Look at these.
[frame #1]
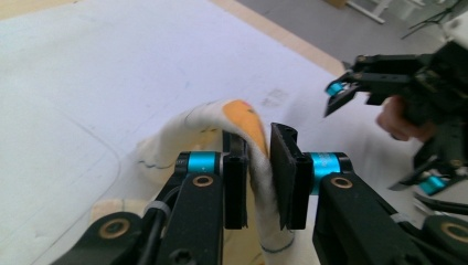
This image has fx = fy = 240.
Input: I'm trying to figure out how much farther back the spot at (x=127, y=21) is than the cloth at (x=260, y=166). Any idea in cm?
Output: 23.5
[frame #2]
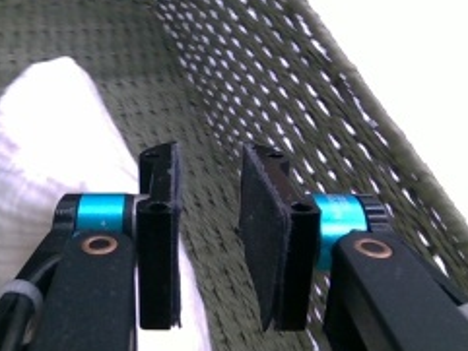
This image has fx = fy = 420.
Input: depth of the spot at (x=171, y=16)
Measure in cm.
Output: 31.0
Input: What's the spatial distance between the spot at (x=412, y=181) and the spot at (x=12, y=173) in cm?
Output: 16.4
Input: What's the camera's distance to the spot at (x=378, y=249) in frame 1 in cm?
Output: 4.8
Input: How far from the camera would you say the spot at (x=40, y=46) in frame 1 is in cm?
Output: 25.5
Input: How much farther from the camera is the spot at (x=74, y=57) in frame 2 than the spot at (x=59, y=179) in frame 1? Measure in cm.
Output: 9.1
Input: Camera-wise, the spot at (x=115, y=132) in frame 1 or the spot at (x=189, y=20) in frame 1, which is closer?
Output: spot at (x=115, y=132) in frame 1
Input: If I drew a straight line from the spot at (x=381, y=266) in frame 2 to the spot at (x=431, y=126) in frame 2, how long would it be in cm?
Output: 37.6
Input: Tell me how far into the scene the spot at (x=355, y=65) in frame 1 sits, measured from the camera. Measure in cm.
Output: 25.1
